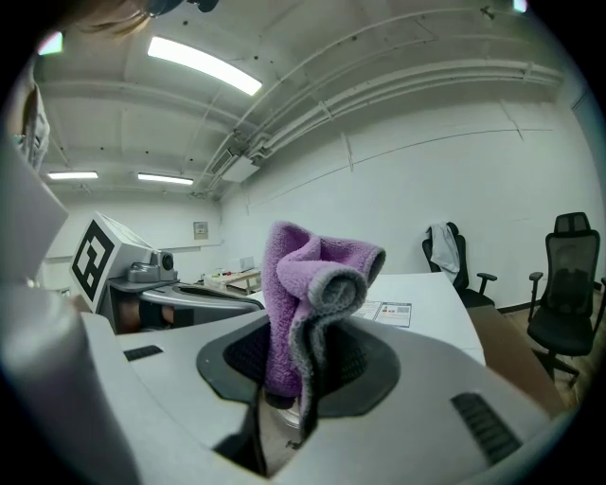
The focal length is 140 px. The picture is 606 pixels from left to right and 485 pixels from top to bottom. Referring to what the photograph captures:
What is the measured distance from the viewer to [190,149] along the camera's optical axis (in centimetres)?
233.4

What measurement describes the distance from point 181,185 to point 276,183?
2912 mm

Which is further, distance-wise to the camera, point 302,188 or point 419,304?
point 302,188

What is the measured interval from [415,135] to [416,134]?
0.020 metres

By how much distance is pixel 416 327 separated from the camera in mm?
124

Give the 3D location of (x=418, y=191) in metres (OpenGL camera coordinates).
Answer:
(1.322, 0.567, -1.352)

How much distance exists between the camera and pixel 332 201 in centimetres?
204.4

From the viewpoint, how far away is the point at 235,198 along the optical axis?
12.717 ft

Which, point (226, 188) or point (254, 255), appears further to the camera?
point (226, 188)

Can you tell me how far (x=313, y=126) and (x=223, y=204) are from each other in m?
3.905

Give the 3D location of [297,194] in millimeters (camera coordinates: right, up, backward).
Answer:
(-102, 810, -2445)

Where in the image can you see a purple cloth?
[283,283]

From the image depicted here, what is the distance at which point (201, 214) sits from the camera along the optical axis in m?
4.055

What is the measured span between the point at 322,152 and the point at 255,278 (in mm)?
3083

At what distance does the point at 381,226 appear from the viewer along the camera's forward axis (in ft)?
5.407

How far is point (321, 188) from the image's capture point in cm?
215.3

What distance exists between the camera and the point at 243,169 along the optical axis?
2.755 metres

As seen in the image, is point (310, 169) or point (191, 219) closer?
point (310, 169)
